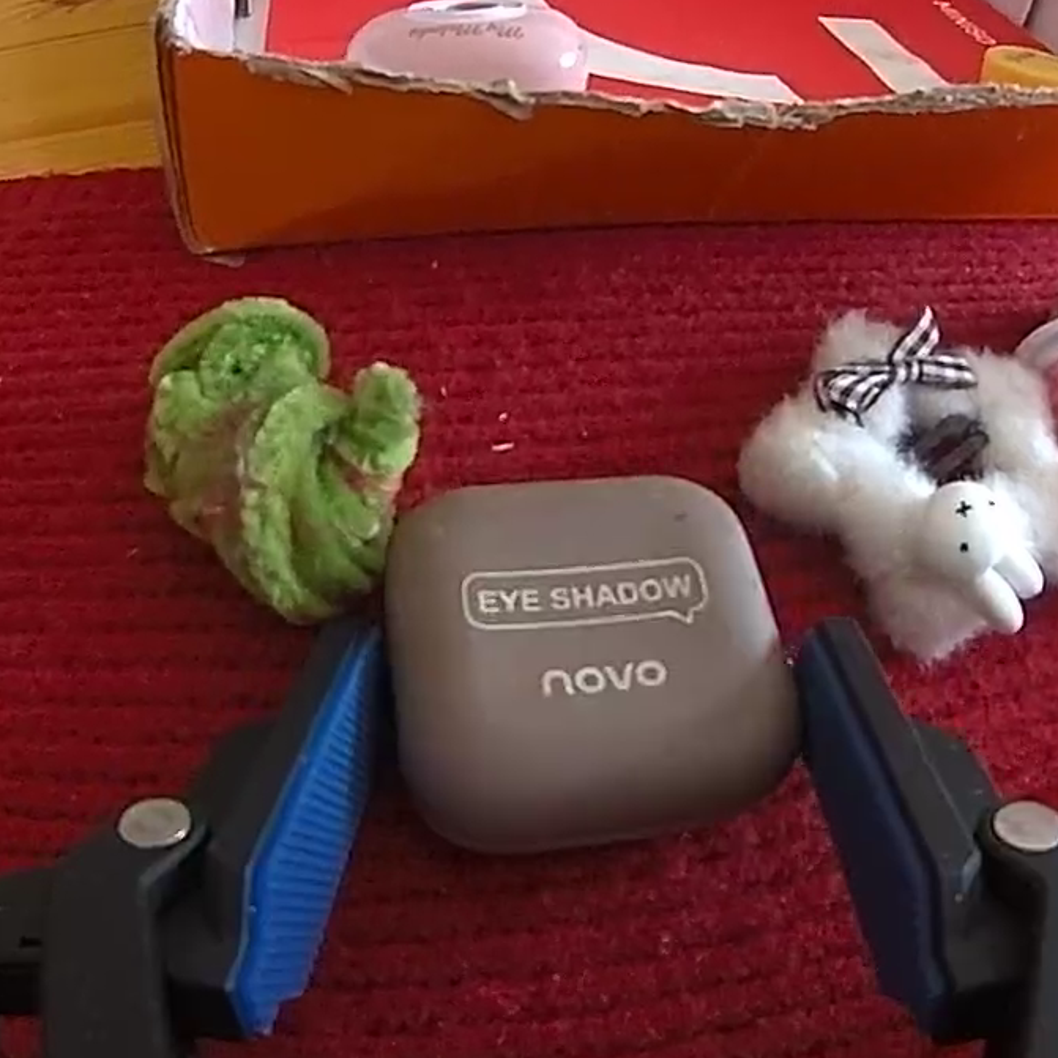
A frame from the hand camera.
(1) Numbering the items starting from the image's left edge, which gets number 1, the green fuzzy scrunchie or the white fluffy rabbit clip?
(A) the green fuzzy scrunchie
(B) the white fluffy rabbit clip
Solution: (A) the green fuzzy scrunchie
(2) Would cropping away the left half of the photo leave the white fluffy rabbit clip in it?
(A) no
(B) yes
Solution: (B) yes
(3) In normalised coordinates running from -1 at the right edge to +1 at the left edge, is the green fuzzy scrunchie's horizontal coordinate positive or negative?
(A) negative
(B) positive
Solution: (B) positive
